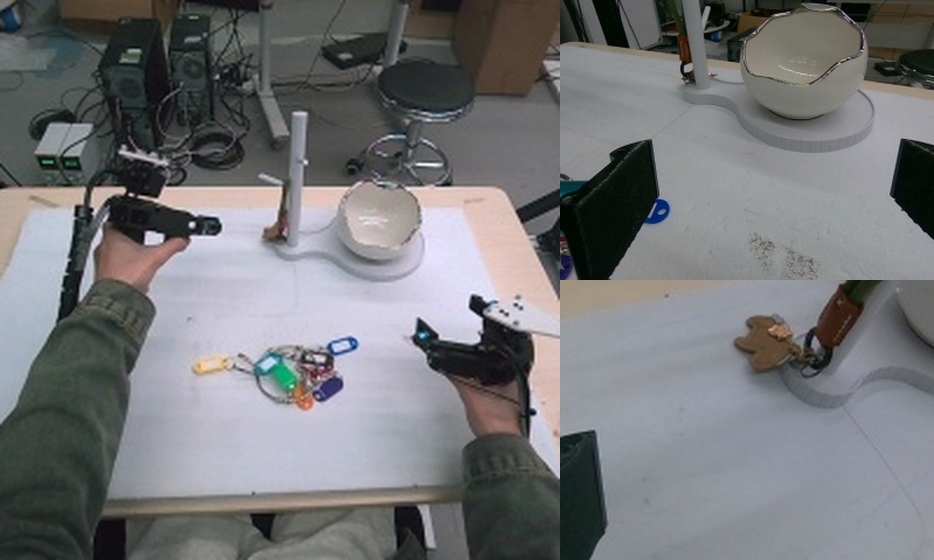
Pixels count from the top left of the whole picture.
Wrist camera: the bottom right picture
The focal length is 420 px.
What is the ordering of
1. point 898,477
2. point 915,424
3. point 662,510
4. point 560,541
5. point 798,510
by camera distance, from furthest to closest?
point 915,424
point 898,477
point 798,510
point 662,510
point 560,541

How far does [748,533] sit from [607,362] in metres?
0.14

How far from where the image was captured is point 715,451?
0.26 meters

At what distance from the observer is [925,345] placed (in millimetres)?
340

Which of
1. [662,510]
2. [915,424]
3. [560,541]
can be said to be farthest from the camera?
[915,424]

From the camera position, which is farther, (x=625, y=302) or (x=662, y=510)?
(x=625, y=302)

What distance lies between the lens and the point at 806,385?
11.25 inches

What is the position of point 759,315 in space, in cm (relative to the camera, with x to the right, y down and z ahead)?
(1.0, -7.8, 31.8)

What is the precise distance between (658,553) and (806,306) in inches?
8.87

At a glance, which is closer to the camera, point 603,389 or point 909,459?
point 603,389

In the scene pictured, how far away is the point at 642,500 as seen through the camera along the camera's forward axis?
0.23m

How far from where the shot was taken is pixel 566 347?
0.881 feet

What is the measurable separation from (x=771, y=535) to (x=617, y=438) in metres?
0.10

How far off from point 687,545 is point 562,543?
0.16m

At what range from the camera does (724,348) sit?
0.30 metres

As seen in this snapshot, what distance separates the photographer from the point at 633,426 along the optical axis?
25.3cm

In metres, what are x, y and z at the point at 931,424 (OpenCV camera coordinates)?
(0.140, 0.004, 0.316)

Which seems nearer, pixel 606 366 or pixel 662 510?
pixel 662 510

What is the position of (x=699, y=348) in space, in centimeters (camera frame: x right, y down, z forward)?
(-3.3, -4.9, 29.5)

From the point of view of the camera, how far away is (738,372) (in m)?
0.29

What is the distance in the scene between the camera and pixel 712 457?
25.6cm

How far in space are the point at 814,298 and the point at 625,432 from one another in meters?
0.20

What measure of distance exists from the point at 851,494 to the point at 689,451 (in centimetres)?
10.5
